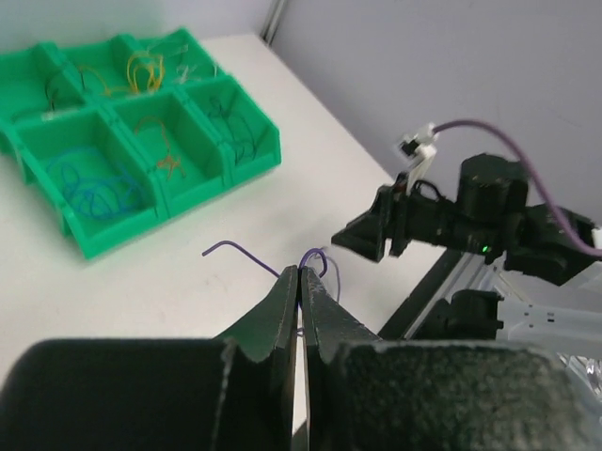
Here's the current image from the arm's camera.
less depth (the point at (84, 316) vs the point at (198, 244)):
The point at (84, 316).
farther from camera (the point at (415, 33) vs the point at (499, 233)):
The point at (415, 33).
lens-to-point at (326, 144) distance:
81 centimeters.
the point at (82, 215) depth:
50 centimeters.
